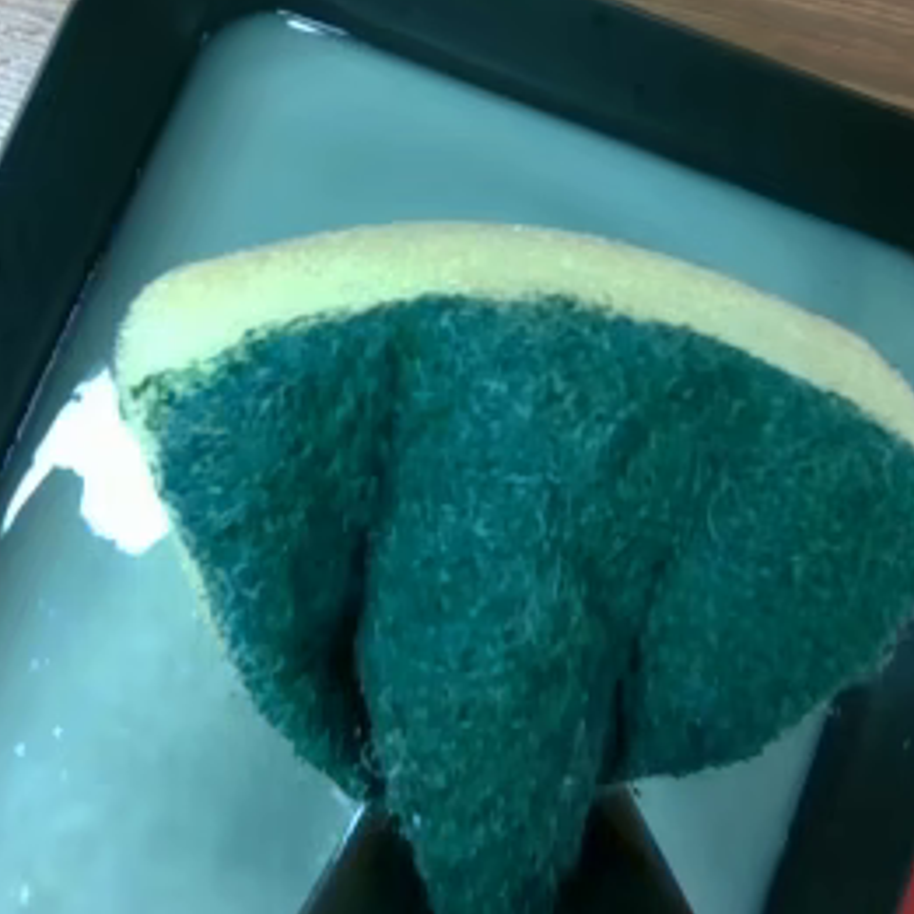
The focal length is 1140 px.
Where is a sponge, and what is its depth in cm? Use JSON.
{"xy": [555, 478], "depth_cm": 6.8}
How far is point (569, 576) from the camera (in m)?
0.07
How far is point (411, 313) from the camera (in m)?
0.06
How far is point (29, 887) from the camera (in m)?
0.22
